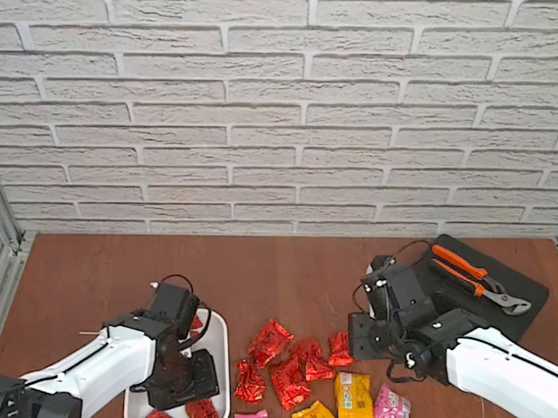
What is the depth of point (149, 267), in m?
1.179
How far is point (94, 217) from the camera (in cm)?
123.9
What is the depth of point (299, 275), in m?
1.182
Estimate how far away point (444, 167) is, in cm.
113.8
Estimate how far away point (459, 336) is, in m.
0.636
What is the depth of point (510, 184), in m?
1.172
